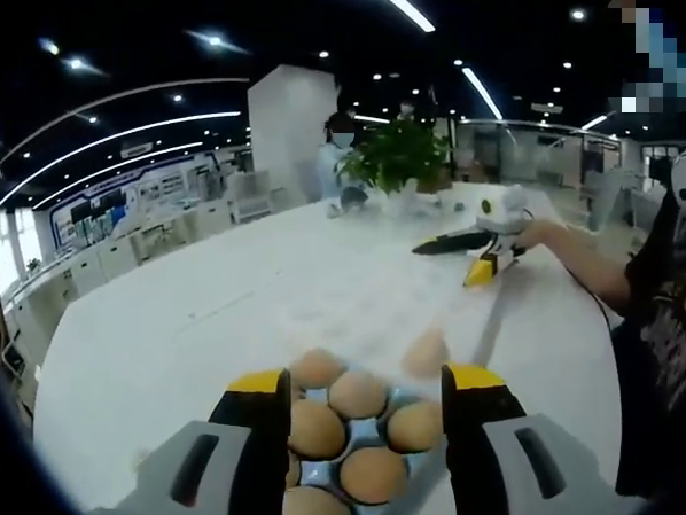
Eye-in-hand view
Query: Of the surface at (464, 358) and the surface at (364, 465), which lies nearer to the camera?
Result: The surface at (364, 465)
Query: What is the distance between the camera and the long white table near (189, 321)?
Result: 35.0 cm
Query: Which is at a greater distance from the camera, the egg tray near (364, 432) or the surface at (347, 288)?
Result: The surface at (347, 288)
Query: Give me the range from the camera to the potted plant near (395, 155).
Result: 69.1 cm
